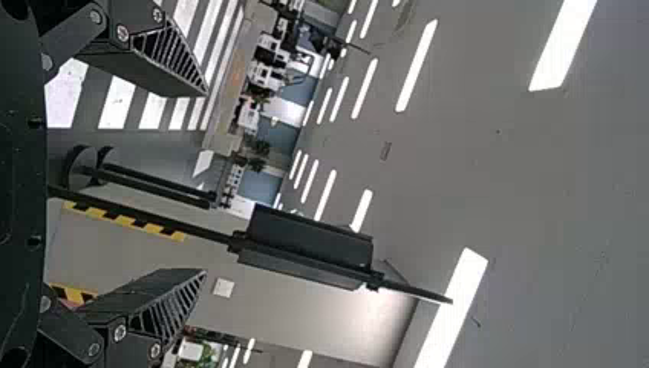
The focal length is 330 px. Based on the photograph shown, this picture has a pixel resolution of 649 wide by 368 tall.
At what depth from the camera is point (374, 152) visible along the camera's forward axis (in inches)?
187.97

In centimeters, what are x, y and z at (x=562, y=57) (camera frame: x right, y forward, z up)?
(149.9, 207.1, 78.8)

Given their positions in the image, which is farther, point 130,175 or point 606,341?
point 130,175

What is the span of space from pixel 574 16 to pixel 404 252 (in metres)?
2.171

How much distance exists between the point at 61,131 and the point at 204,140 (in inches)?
170.92

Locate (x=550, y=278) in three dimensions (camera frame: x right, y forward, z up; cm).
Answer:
(115.8, 168.8, -49.5)

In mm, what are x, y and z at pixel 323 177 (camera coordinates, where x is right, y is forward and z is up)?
(-33, 7192, 109)

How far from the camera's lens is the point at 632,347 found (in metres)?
1.292

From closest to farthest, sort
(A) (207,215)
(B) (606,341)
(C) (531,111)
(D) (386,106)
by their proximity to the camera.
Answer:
1. (B) (606,341)
2. (C) (531,111)
3. (A) (207,215)
4. (D) (386,106)

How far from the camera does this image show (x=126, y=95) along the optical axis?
246.3 centimetres

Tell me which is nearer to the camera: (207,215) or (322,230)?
(322,230)

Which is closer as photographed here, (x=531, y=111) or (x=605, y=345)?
(x=605, y=345)

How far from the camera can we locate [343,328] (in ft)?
8.427

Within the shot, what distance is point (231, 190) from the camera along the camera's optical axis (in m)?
10.901

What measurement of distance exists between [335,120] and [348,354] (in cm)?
584.4

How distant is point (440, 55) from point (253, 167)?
8.245m

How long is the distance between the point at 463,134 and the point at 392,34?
3.605 metres

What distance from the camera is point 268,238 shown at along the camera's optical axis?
5.614ft

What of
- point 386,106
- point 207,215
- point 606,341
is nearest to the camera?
point 606,341

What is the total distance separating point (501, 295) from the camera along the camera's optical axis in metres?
1.941

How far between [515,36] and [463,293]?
200.8cm

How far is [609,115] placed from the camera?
166.7 centimetres

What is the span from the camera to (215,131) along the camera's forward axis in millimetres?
6333
